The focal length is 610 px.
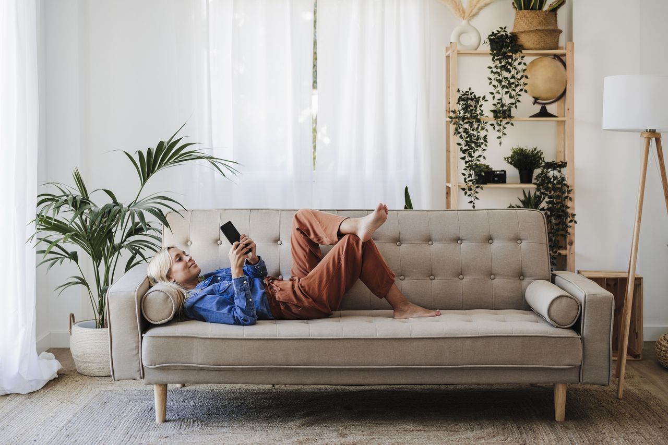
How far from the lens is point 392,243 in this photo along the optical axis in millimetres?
2873

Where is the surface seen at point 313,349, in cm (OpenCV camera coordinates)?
(-8, 49, 231)

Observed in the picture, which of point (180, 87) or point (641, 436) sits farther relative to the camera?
point (180, 87)

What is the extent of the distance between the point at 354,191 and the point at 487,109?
995 millimetres

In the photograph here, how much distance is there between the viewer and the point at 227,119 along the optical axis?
3.76 m

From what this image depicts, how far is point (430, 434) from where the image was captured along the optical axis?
2.37 m

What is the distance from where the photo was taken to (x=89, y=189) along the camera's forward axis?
3752mm

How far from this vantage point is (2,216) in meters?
2.79

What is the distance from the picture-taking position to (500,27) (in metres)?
3.68

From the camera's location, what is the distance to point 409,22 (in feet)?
12.3

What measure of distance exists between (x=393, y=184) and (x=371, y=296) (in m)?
1.18

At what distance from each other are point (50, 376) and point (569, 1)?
366cm

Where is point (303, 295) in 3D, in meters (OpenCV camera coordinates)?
(-0.13, 0.30, 2.55)

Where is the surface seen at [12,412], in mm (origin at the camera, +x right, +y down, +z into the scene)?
(-1390, 821, 2619)

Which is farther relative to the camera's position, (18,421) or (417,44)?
(417,44)

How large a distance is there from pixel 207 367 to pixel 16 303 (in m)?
1.13

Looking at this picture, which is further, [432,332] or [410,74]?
[410,74]

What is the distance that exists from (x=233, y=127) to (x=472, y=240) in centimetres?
169

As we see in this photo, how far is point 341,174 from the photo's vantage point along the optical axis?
12.5ft

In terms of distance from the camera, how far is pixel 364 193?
12.5ft

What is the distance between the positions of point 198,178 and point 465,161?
5.39ft
